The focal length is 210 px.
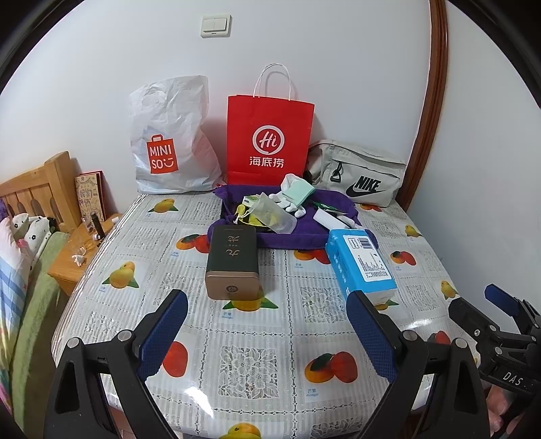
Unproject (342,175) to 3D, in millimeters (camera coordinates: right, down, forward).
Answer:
(224, -176, 577)

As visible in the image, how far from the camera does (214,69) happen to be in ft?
1.535

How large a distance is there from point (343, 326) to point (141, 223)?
1.598ft

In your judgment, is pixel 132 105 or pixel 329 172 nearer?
pixel 132 105

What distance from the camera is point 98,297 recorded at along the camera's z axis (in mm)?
272

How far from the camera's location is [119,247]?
1.222 ft

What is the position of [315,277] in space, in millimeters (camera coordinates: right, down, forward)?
(92, 82, 382)

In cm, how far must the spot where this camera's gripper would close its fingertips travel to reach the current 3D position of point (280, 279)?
24.6

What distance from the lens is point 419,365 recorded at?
4.8 centimetres

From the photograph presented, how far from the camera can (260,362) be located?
248 millimetres

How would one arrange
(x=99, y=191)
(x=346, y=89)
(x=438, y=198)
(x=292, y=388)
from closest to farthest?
(x=292, y=388)
(x=346, y=89)
(x=438, y=198)
(x=99, y=191)

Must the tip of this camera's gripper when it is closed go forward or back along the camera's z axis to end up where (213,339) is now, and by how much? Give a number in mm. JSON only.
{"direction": "forward", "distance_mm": 136}

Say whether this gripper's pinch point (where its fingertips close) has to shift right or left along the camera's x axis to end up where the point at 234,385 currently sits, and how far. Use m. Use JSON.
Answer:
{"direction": "left", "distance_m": 0.043}

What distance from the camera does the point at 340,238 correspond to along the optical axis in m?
0.384

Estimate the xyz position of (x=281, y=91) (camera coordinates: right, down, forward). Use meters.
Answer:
(0.045, -0.446, 0.532)

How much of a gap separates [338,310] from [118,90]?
90.5 centimetres

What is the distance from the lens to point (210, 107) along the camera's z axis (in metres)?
0.548

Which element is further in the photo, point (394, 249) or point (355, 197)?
point (355, 197)

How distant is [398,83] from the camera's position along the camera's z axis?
486 mm

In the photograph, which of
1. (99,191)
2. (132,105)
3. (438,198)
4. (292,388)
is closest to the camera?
(292,388)

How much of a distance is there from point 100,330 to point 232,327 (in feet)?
0.743

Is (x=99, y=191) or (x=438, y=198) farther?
(x=99, y=191)

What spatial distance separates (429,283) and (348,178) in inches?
14.93

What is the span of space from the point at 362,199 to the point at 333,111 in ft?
1.018

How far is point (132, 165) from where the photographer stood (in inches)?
25.05

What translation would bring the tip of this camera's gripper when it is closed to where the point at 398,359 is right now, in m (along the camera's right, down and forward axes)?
(0.051, 0.014, -0.073)

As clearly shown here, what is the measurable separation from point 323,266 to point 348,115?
1.735 feet
